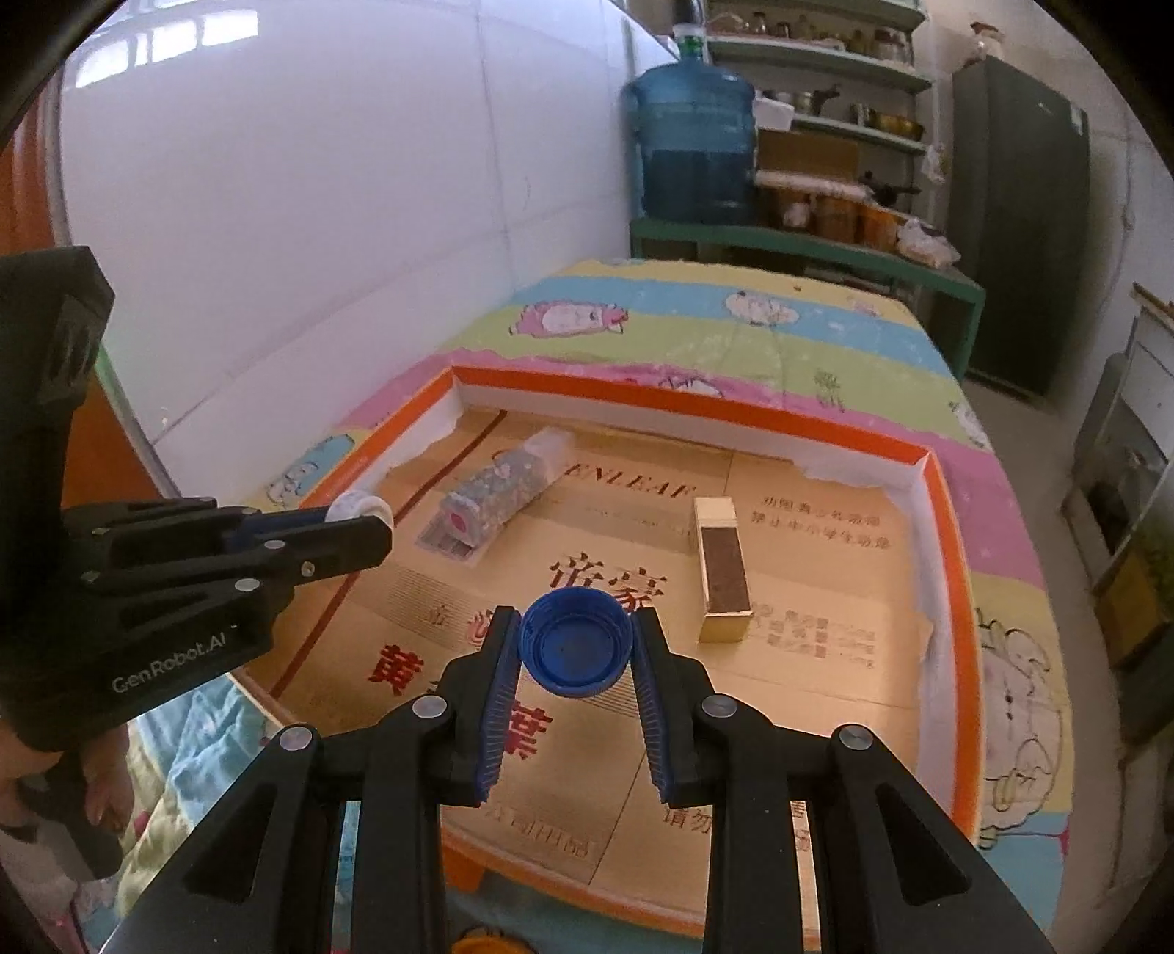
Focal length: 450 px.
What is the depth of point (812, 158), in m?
0.685
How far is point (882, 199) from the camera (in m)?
1.281
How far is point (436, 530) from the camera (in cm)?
20.8
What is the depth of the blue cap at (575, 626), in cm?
12.1
